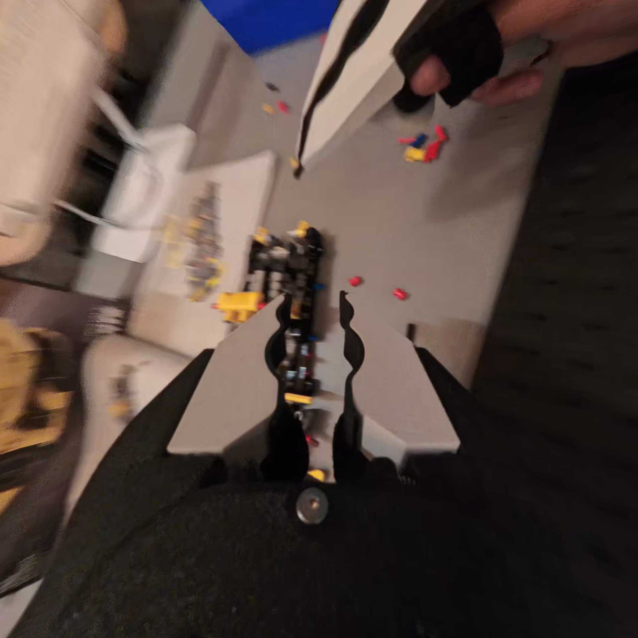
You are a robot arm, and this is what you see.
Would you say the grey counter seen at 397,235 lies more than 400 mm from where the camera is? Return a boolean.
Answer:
false
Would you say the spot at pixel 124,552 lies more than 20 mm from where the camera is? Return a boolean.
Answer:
true
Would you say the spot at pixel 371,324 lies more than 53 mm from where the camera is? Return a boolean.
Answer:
true
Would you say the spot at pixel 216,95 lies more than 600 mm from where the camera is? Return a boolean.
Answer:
false
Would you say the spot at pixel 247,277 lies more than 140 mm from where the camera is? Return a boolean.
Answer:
true
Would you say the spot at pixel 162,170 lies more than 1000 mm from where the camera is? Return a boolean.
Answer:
false
